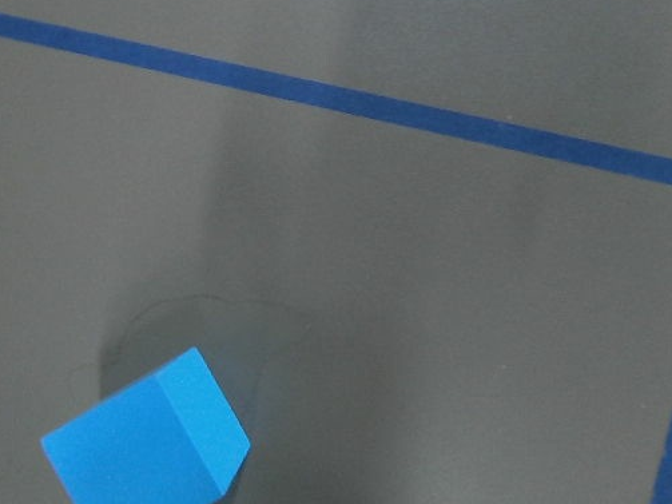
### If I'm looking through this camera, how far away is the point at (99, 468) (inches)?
7.9

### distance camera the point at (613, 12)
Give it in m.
0.243

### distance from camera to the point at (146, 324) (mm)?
262

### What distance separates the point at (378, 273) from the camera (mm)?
255

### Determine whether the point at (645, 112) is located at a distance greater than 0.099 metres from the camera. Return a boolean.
true

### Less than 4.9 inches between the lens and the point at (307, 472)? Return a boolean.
false

